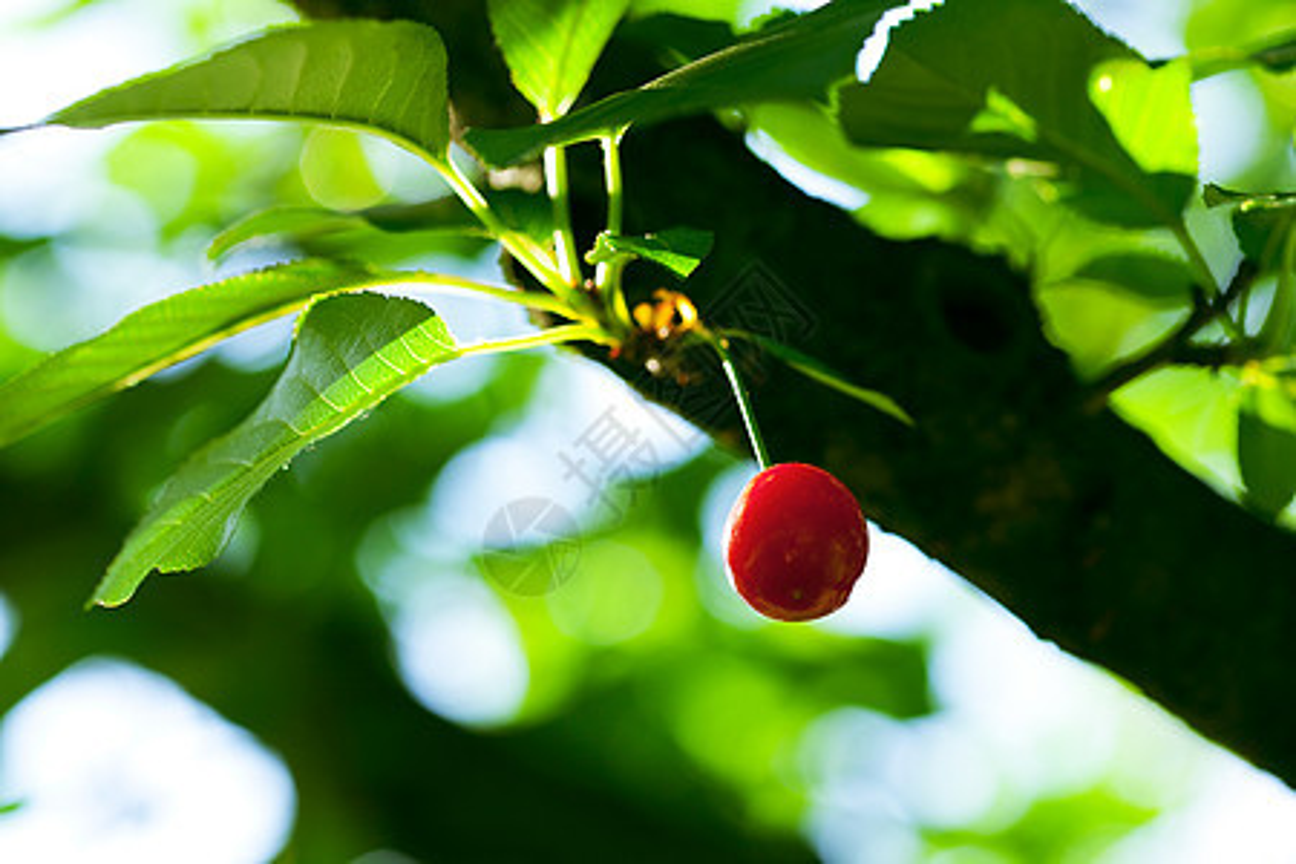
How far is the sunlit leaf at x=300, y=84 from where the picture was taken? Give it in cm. 27.8 cm.
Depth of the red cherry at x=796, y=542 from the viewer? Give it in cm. 29.5 cm.
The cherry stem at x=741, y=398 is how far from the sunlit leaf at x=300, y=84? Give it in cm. 7.5 cm.
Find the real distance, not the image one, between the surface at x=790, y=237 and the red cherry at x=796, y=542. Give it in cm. 7.2 cm.
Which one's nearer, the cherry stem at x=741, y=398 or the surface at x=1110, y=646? The cherry stem at x=741, y=398.
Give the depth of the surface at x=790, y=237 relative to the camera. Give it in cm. 35.0 cm.
